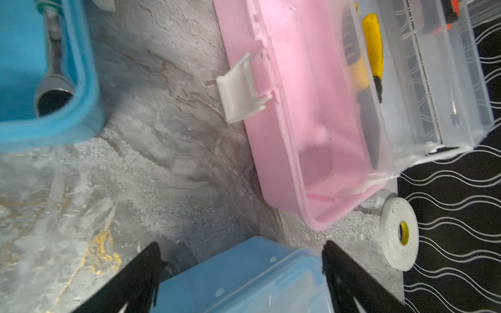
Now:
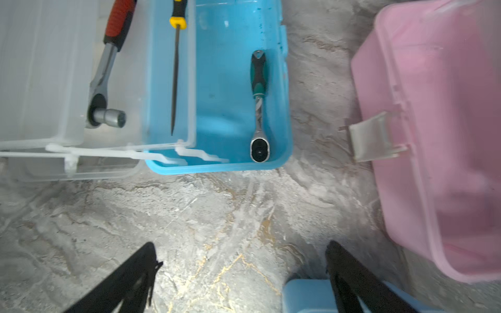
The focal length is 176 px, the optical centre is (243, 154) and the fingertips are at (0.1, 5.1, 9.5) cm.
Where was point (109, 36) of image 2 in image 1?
out of view
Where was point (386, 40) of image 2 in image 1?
out of view
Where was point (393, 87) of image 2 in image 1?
[253, 17]
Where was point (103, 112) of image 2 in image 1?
out of view
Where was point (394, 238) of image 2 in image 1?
[270, 202]
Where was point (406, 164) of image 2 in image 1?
[273, 115]
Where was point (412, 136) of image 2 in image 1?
[275, 78]
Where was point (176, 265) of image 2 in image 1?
out of view
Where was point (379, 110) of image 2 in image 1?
[243, 53]
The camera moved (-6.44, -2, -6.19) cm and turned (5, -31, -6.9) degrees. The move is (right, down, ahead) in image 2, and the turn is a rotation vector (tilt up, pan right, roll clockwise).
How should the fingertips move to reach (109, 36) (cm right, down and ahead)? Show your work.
In image 1: out of view, so can't triangulate
Depth ~ 14.3 cm
Right of the camera ~ -10.9 cm
Down from the camera ~ -8.9 cm
Offset = (right, down, depth) - fingertips = (-10.9, -8.9, 14.3) - (0.1, 5.1, 9.5) = (-11.0, -14.0, 4.8) cm
Is that point where the fingertips would close? no
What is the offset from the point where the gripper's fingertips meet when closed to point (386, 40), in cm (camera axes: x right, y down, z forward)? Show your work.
In image 1: out of view, so can't triangulate
Depth ~ 19.3 cm
Right of the camera ~ 15.8 cm
Down from the camera ~ -11.7 cm
Offset = (right, down, depth) - fingertips = (15.8, -11.7, 19.3) - (0.1, 5.1, 9.5) = (15.7, -16.8, 9.8) cm
Is that point where the fingertips would close? no
